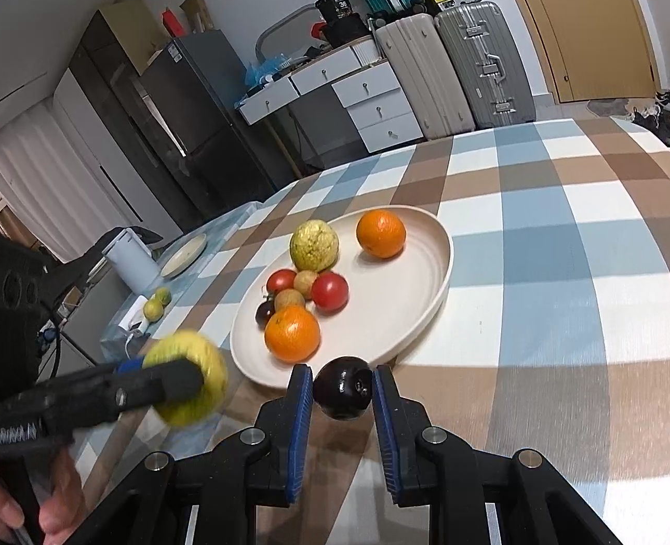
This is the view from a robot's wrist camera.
Is the green-yellow fruit located at column 314, row 246 or the dark plum located at column 342, row 395 the nearer one?
Answer: dark plum
Can you measure the dark plum located at column 342, row 395 to the plate located at column 408, row 296? Measure in inches. A rough figure will do.
Answer: 5
The plate located at column 408, row 296 or the surface at column 559, row 157: which one is farther away from the camera?
Answer: surface at column 559, row 157
What distance separates the surface at column 166, row 148 from the camera? Measure in inches. A rough figure will do.
Answer: 100
Quick one: depth of the white kettle located at column 131, row 263? Measure in inches. A rough figure will do.
Answer: 41
